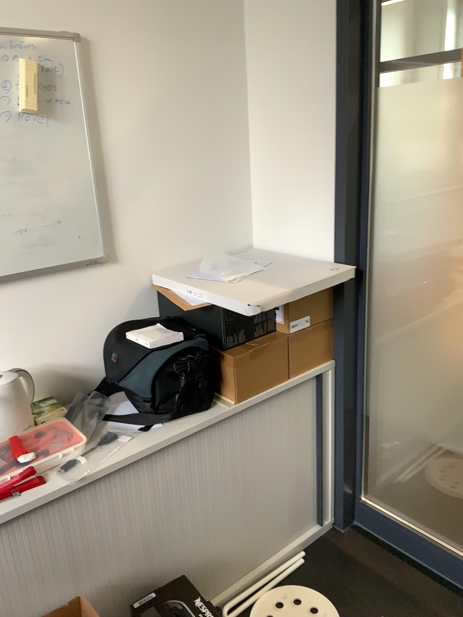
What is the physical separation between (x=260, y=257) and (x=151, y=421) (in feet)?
2.43

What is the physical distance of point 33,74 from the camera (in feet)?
4.87

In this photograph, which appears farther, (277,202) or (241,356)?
(277,202)

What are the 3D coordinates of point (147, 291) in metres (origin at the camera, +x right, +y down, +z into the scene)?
(-0.31, -0.04, 1.90)

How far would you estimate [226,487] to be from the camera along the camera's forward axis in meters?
1.78

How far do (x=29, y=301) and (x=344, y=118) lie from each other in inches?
46.8

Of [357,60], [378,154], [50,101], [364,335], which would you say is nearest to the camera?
[50,101]

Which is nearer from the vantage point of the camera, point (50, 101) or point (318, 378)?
point (50, 101)

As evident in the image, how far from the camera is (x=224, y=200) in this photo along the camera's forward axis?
2068 millimetres

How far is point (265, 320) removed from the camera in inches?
70.6

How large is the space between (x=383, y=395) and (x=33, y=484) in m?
1.72

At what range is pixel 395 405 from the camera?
8.43 feet

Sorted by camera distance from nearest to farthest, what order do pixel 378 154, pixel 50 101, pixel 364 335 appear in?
pixel 50 101, pixel 378 154, pixel 364 335

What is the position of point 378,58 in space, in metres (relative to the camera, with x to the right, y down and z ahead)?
(0.62, -1.02, 2.15)

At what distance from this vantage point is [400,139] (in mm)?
1796

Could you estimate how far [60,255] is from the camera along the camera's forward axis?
1.65m

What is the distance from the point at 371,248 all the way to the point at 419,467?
4.28 feet

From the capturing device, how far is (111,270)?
1.80 m

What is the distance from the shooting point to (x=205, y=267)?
1.87 meters

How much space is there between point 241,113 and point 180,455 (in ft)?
4.31

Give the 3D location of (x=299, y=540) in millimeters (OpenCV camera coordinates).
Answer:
(278, 968, 2084)

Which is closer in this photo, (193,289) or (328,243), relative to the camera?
(193,289)

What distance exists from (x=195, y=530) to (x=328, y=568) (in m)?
0.62
